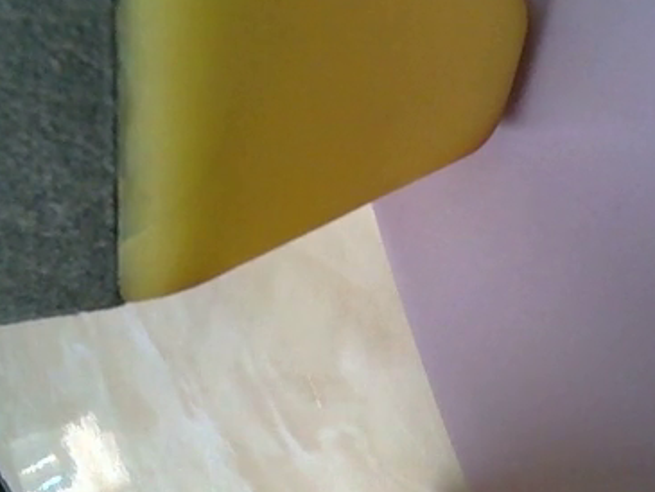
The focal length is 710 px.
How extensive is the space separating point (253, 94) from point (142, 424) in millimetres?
127

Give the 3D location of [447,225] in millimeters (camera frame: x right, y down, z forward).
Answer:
(14, -2, 81)

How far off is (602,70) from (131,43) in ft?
0.134

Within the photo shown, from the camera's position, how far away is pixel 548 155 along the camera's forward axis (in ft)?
0.225

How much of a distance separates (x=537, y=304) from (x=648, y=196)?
0.017 m

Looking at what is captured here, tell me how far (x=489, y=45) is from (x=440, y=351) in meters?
0.038

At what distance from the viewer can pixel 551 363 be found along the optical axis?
7.2cm

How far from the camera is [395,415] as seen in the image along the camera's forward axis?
3.68 inches

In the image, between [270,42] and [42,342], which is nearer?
[270,42]

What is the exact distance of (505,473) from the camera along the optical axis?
0.262ft

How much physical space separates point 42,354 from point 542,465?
0.163 meters

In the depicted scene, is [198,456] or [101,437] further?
[101,437]

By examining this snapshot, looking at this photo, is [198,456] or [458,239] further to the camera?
[198,456]

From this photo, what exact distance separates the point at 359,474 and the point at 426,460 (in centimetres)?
1.5

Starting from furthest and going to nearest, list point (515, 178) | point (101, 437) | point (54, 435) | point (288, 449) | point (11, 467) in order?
point (11, 467) > point (54, 435) > point (101, 437) > point (288, 449) > point (515, 178)

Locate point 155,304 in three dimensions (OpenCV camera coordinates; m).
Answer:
(-0.033, 0.012, 0.143)

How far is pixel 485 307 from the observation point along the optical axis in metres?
0.078

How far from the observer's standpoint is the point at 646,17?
0.193ft

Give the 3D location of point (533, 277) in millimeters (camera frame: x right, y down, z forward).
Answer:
(22, 3, 72)

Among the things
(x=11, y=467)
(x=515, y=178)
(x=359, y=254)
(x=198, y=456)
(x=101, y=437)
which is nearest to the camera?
(x=515, y=178)

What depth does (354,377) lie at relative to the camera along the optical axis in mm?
99

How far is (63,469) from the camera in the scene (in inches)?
8.30

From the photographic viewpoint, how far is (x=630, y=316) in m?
0.064
